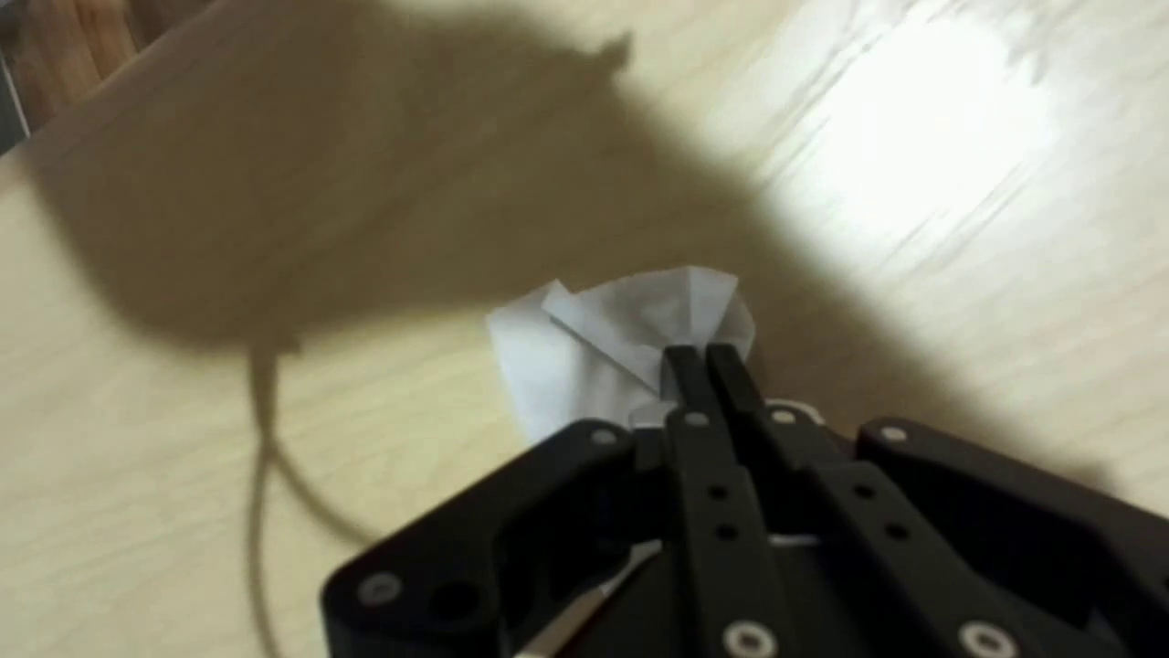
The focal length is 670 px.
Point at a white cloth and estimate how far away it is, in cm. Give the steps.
Location: (578, 341)
Opposite edges: (502, 370), (752, 320)
Apparent size = sqrt((752 - 502)**2 + (370 - 320)**2) = 255 px
Physical size ~ 6.9 cm
Depth = focal length * physical size / apparent size = 670 * 6.9 / 255 = 18.1 cm
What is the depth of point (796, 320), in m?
0.166
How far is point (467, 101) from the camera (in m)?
0.194
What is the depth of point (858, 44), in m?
0.162
